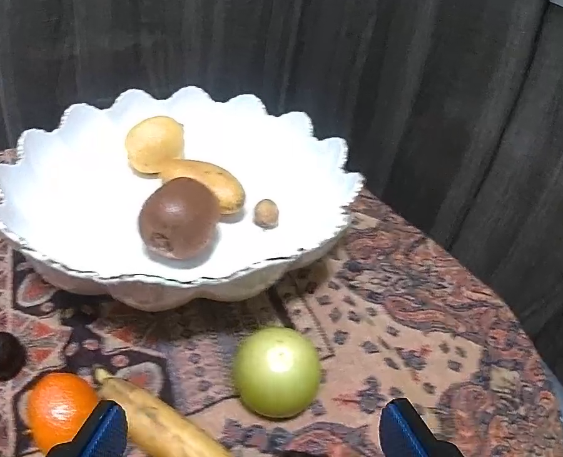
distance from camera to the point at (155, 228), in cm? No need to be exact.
24 centimeters
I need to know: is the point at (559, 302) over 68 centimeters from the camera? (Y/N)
N
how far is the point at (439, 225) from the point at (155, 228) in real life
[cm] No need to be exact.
31 centimeters
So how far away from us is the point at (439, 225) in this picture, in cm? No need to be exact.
42 centimeters
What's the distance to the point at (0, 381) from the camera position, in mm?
172 millimeters
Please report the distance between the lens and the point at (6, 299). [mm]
221 millimeters
